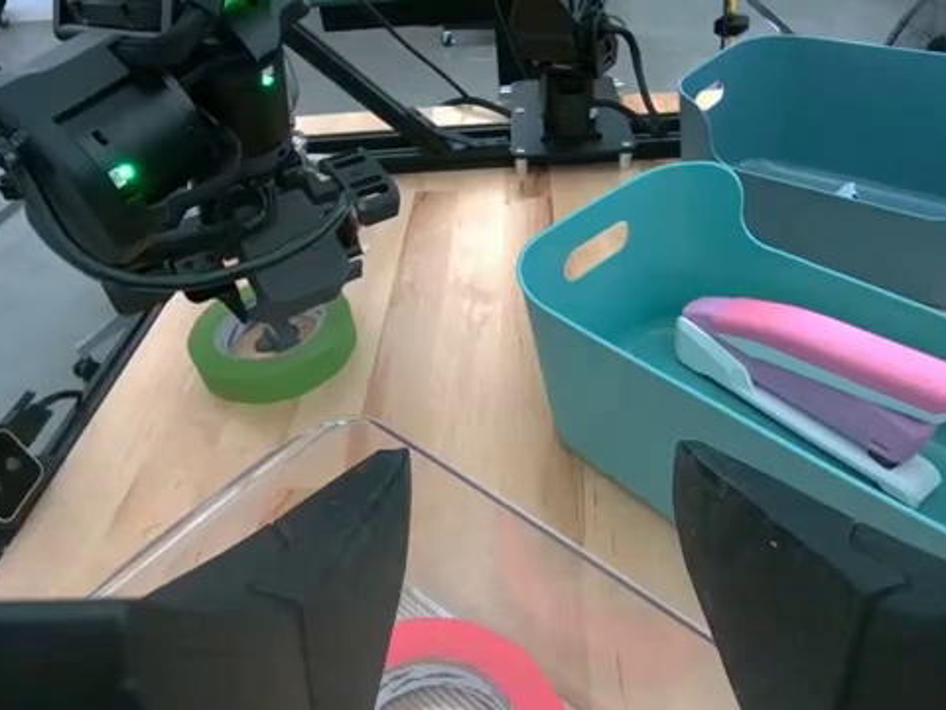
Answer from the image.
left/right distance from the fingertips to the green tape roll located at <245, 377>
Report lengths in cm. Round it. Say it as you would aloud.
left eighteen centimetres
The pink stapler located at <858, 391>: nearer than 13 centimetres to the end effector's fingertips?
no
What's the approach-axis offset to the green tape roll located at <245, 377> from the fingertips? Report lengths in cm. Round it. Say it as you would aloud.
thirty centimetres
